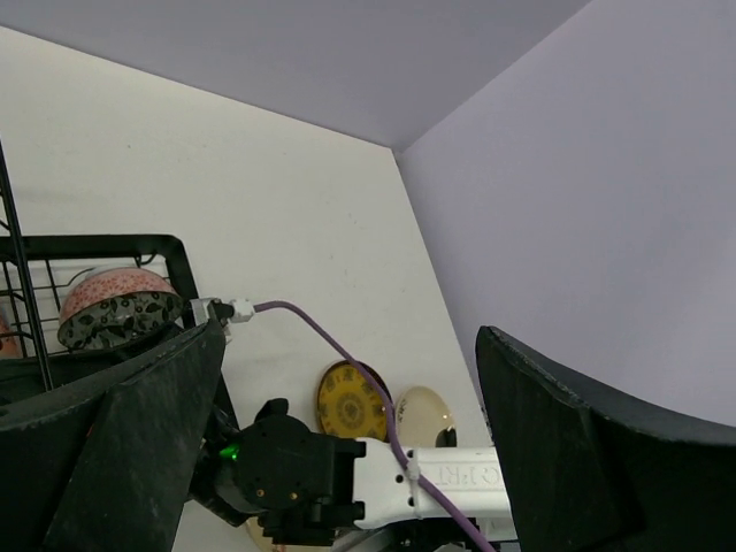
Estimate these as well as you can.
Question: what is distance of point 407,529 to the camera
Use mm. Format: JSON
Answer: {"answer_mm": 647}

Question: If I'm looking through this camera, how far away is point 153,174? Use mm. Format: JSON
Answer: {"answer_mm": 620}

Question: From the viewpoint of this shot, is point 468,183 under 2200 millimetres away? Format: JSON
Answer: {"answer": true}

